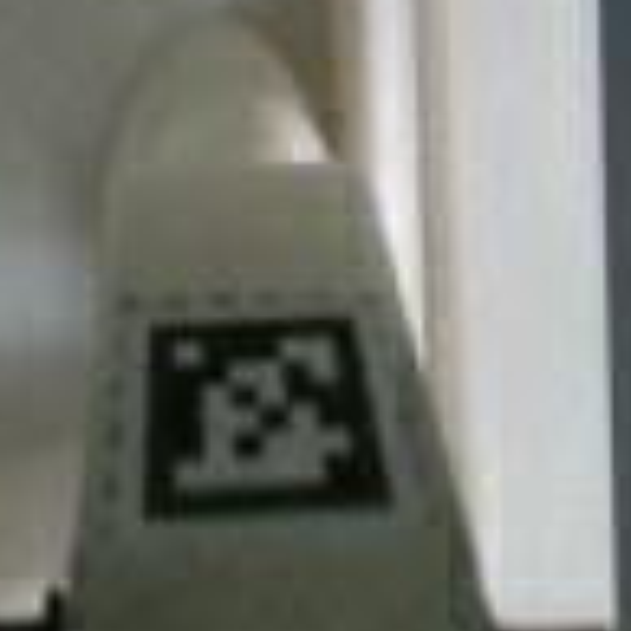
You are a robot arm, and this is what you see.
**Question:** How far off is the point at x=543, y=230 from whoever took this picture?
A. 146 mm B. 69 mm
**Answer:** A

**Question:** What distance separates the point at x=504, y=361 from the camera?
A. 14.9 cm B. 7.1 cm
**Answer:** A

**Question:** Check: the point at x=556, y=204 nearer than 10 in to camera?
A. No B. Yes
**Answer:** B

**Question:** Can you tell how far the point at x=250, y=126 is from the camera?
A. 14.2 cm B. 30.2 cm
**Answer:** A

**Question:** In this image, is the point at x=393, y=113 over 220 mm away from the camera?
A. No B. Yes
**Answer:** A

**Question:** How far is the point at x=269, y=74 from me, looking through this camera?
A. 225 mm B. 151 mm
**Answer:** B

